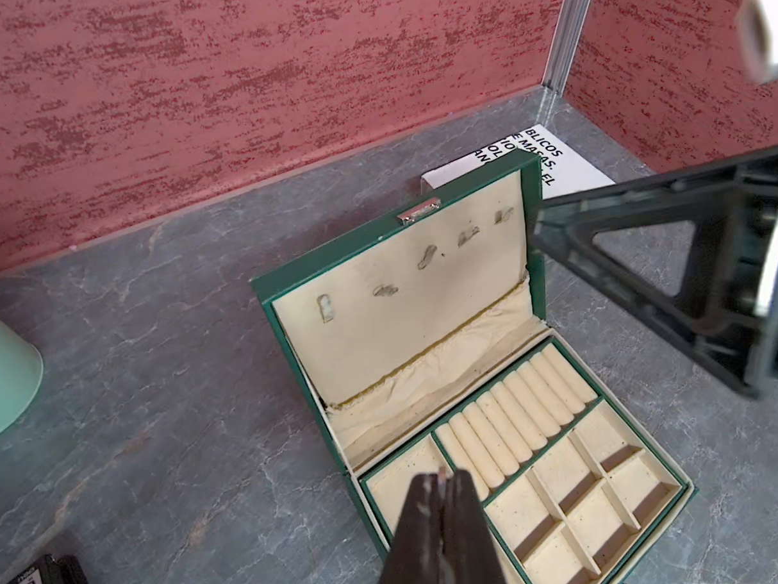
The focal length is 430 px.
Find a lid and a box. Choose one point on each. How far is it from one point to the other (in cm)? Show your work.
Lid: pixel (363, 302), depth ~ 31.7 cm
Box: pixel (439, 377), depth ~ 37.8 cm
Gap in the image plane ~ 8.8 cm
Depth gap = 37.8 - 31.7 = 6.1 cm
Total distance = sqrt(gap in the image plane**2 + depth gap**2) = sqrt(8.8**2 + 6.1**2) = 10.7 cm
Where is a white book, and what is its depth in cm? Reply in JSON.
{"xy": [568, 174], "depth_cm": 59.8}
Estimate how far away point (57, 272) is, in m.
0.487
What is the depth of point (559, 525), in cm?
32.7
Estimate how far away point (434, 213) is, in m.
0.308
